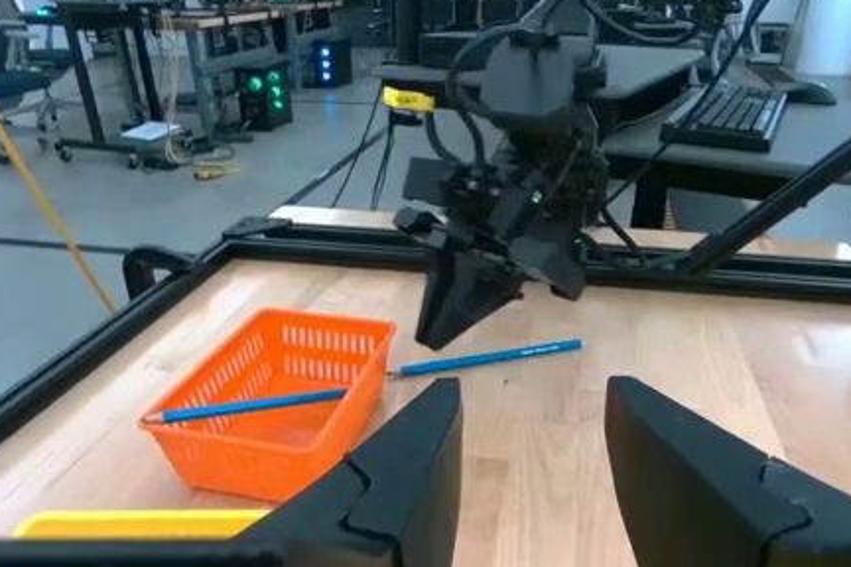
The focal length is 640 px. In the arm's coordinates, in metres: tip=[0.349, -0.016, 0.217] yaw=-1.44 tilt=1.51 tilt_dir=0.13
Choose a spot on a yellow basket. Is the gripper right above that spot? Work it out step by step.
Yellow basket: at (111, 522)
Where the gripper would land: below the image
Error right in the image ≈ -0.187 m
Error up in the image ≈ 0.146 m
Image right, in the arm's axes = (cos(yaw), sin(yaw)) = (cos(-1.44), sin(-1.44)) = (0.130, -0.991)
Image up, in the arm's axes = (-sin(yaw), cos(yaw)) = (0.991, 0.130)
Move = error right * image right + error up * image up = -0.187 * (0.130, -0.991) + 0.146 * (0.991, 0.130) = (0.120, 0.204) m
Target = tip + move = (0.349, -0.016) + (0.120, 0.204) = (0.469, 0.188) m
Distance to move = sqrt(0.120^2 + 0.204^2) = 0.237 m
Lined up (within 0.02 m)? 0.237 >= 0.02, so no
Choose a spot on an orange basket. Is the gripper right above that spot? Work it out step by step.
Orange basket: at (255, 453)
Where the gripper would land: below the image
Error right in the image ≈ -0.135 m
Error up in the image ≈ 0.204 m
Image right, in the arm's axes = (cos(yaw), sin(yaw)) = (cos(-1.44), sin(-1.44)) = (0.130, -0.991)
Image up, in the arm's axes = (-sin(yaw), cos(yaw)) = (0.991, 0.130)
Move = error right * image right + error up * image up = -0.135 * (0.130, -0.991) + 0.204 * (0.991, 0.130) = (0.185, 0.160) m
Target = tip + move = (0.349, -0.016) + (0.185, 0.160) = (0.534, 0.144) m
Distance to move = sqrt(0.185^2 + 0.160^2) = 0.245 m
Lined up (within 0.02 m)? 0.245 >= 0.02, so no
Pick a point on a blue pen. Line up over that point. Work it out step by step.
Blue pen: at (548, 349)
Where the gripper would land: below the image
Error right in the image ≈ 0.052 m
Error up in the image ≈ 0.395 m
Image right, in the arm's axes = (cos(yaw), sin(yaw)) = (cos(-1.44), sin(-1.44)) = (0.130, -0.991)
Image up, in the arm's axes = (-sin(yaw), cos(yaw)) = (0.991, 0.130)
Move = error right * image right + error up * image up = 0.052 * (0.130, -0.991) + 0.395 * (0.991, 0.130) = (0.398, 0.000) m
Target = tip + move = (0.349, -0.016) + (0.398, 0.000) = (0.747, -0.016) m
Distance to move = sqrt(0.398^2 + 0.000^2) = 0.398 m
Lined up already (within 0.02 m)? 0.398 >= 0.02, so no
